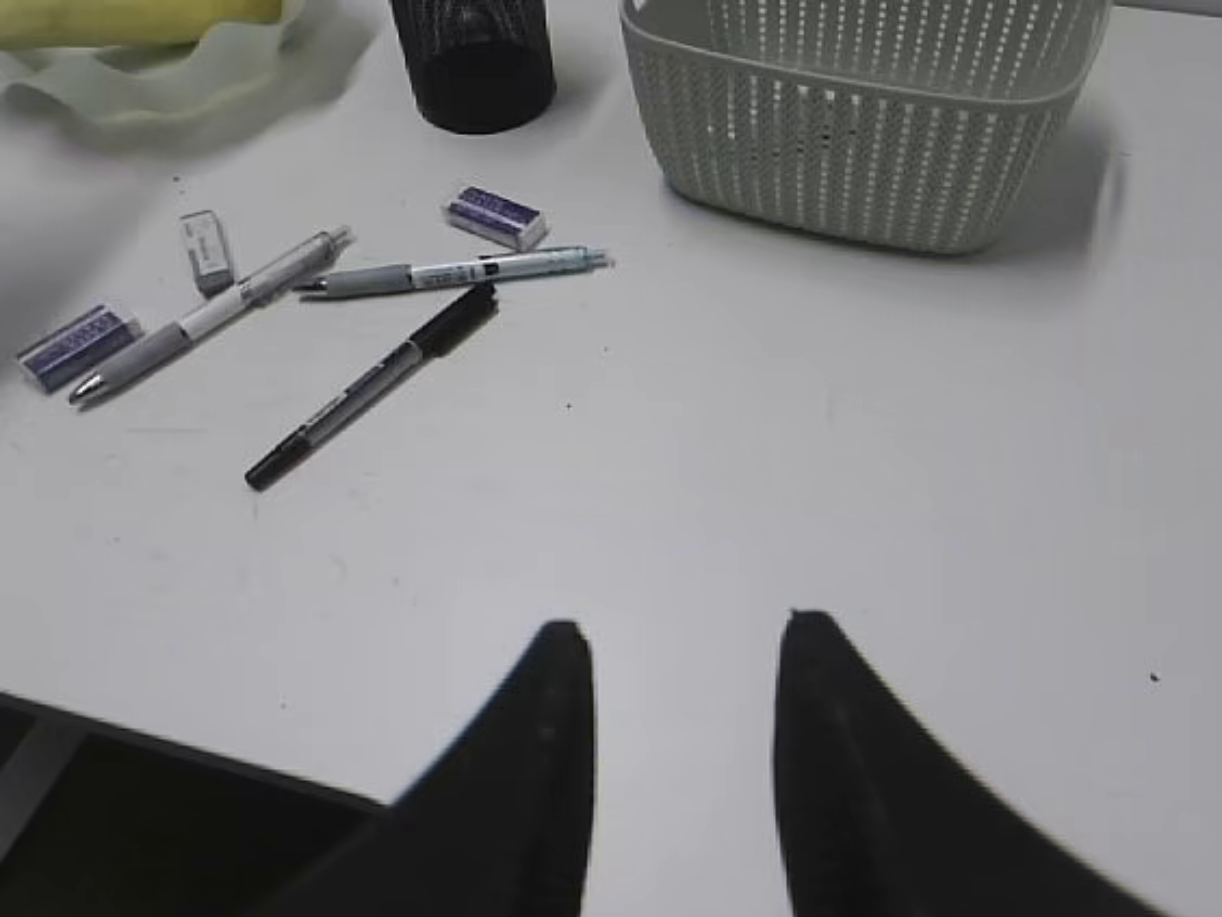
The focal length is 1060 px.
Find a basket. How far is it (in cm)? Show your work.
Position in the image: (869, 120)
Edges: (646, 126), (1060, 126)
Size in the image = 1060 - 646 = 414 px
True size ≈ 18.3 cm
Distance = focal length * true size / size in the image = 1060 * 18.3 / 414 = 46.9 cm
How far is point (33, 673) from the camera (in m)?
0.38
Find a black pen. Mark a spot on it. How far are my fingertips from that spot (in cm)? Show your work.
Where the fingertips would meet: pixel (687, 703), depth ≈ 12.1 cm
Black pen: pixel (436, 341), depth ≈ 46.6 cm
Ahead = object depth - fingertip depth = 46.6 - 12.1 = 34.5 cm
Right of the fingertips ≈ -11.3 cm
Down from the fingertips ≈ -8.6 cm
Distance = sqrt(ahead^2 + right^2 + down^2) = sqrt(34.5^2 + (-11.3)^2 + (-8.6)^2) = 37.3 cm
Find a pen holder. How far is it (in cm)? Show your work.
Position in the image: (479, 59)
Edges: (408, 67), (551, 67)
Size in the image = 551 - 408 = 143 px
True size ≈ 7.3 cm
Distance = focal length * true size / size in the image = 1060 * 7.3 / 143 = 54.1 cm
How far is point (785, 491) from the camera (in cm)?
41.6
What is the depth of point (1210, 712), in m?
0.35
